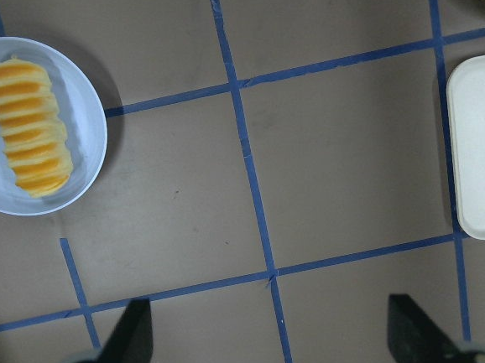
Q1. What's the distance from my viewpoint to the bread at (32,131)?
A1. About 41.5 cm from the camera.

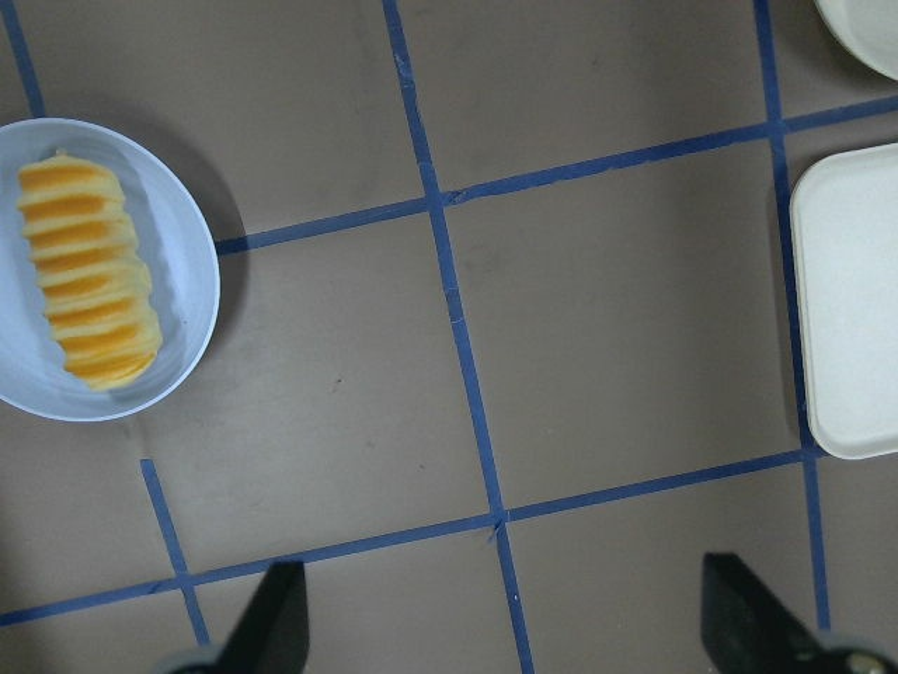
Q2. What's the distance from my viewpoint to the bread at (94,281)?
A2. About 41.1 cm from the camera.

